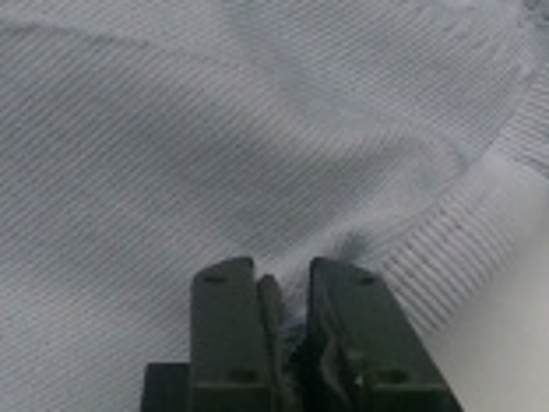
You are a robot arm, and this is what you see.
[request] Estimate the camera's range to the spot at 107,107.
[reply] about 11 centimetres
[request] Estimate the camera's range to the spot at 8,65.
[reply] about 11 centimetres
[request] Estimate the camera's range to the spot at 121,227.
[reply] about 11 centimetres
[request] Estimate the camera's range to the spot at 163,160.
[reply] about 11 centimetres
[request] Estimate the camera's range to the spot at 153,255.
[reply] about 11 centimetres
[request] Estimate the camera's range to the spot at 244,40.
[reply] about 14 centimetres
